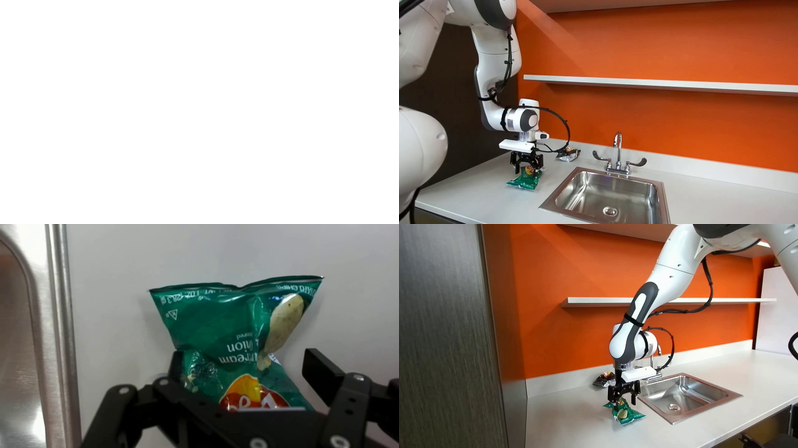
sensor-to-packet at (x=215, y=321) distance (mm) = 161
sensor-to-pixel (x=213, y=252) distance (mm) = 191
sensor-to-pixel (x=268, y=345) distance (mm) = 166
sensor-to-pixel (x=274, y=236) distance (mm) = 190
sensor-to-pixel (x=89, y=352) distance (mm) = 213
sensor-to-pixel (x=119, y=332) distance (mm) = 208
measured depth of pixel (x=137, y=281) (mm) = 196
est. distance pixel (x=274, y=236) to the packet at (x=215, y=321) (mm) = 92
